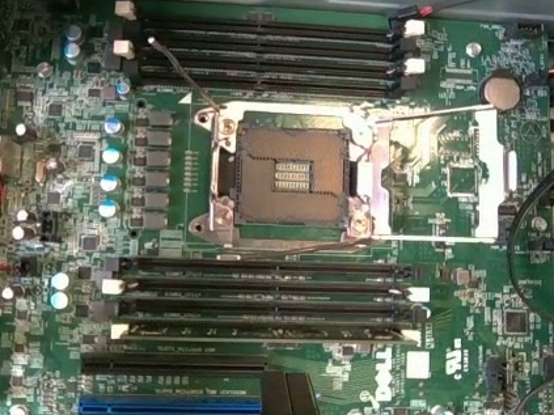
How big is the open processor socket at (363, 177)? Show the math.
Physical size ≈ 13.8 cm
Opposite edges: (210, 174), (515, 181)
Size in pixels = sqrt((515 - 210)^2 + (181 - 174)^2) = 305 px
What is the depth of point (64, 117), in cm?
26.2
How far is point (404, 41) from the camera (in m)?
0.261
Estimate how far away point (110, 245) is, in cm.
25.7
